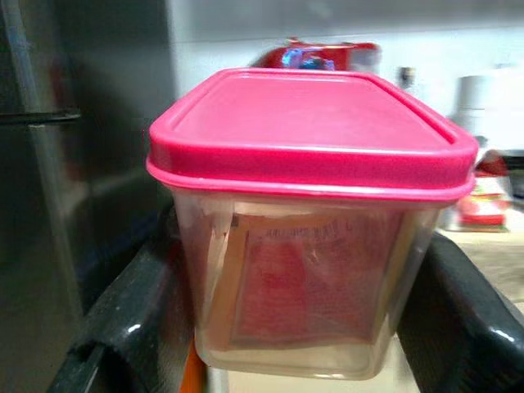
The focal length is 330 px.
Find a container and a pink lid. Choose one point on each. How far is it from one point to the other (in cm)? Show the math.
Container: pixel (312, 179), depth ~ 5.6 cm
Pink lid: pixel (303, 133), depth ~ 6.3 cm
Offset across the image ~ 0.9 cm
Depth offset = 6.3 - 5.6 = 0.7 cm
Distance = sqrt(offset across the image**2 + depth offset**2) = sqrt(0.9**2 + 0.7**2) = 1.1 cm
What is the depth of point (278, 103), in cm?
8.7
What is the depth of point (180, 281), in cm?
7.1
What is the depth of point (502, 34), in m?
0.842
